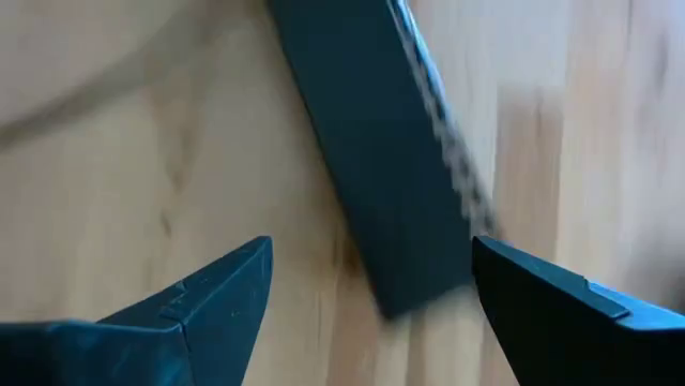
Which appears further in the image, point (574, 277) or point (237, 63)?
point (237, 63)

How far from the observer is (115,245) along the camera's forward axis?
178mm

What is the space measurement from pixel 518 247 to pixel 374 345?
105mm

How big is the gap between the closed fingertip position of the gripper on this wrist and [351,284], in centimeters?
9.1

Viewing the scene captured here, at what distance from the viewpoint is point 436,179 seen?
17.7cm

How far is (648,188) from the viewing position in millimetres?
227

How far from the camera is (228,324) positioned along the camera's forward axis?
73 millimetres

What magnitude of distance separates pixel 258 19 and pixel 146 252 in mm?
142

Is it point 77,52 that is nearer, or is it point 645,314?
point 645,314

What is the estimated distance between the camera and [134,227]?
0.180 metres

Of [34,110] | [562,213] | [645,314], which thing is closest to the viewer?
[645,314]

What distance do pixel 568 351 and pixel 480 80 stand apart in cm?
18.4

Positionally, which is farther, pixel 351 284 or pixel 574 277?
pixel 351 284

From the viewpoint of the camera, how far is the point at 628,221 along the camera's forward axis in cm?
22.3

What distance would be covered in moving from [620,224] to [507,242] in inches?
3.17

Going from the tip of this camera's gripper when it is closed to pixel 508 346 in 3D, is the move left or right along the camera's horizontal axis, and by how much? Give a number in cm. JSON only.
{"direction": "right", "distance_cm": 3.1}

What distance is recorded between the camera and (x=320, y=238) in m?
0.194

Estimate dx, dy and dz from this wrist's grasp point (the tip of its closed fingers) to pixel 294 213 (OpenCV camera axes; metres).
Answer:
(-0.037, -0.008, 0.083)

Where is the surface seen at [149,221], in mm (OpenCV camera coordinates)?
(-101, 14, 181)

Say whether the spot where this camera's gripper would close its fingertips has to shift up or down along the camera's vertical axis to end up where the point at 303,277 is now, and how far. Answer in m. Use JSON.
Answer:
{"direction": "down", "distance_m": 0.026}

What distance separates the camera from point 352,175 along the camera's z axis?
0.188 m

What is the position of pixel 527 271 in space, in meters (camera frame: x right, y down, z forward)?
(0.042, 0.017, 0.079)

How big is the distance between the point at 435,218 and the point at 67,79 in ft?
0.672

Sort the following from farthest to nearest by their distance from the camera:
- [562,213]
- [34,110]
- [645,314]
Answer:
[562,213] → [34,110] → [645,314]

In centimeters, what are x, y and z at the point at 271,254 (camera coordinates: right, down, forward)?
(-2.0, 1.7, 10.0)

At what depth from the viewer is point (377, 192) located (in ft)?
0.608

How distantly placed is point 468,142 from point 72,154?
0.219 m
